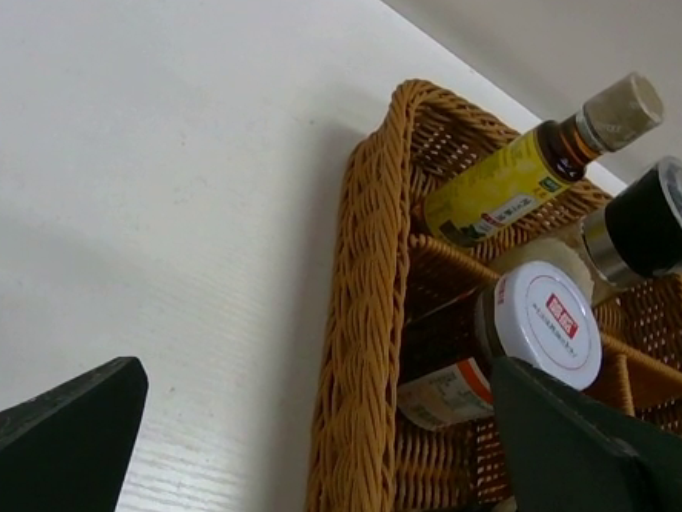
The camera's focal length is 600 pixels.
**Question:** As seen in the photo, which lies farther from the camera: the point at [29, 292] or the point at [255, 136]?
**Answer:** the point at [255, 136]

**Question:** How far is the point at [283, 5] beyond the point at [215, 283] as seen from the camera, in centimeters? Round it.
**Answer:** 13 cm

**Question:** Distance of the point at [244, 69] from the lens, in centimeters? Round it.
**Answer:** 38 cm

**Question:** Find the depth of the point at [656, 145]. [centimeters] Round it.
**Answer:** 62 cm

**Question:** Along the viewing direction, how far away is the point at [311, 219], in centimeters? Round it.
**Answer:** 35 cm

